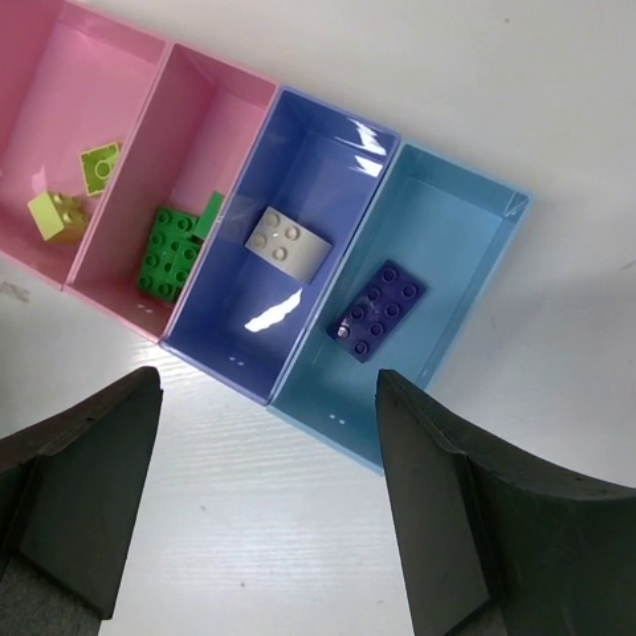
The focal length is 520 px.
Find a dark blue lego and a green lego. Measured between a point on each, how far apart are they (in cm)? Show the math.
Dark blue lego: pixel (390, 294), depth ≈ 33.9 cm
Green lego: pixel (98, 159), depth ≈ 38.3 cm
Difference across the image ≈ 23.0 cm
Depth difference = 38.3 − 33.9 = 4.4 cm
Total distance = √(difference across the image² + depth difference²) = √(23.0² + 4.4²) = 23.4 cm
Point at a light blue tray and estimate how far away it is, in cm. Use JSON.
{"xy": [440, 219], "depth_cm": 33.8}
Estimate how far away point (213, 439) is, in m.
0.382
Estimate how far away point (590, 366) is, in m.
0.322
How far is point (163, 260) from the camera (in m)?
0.373
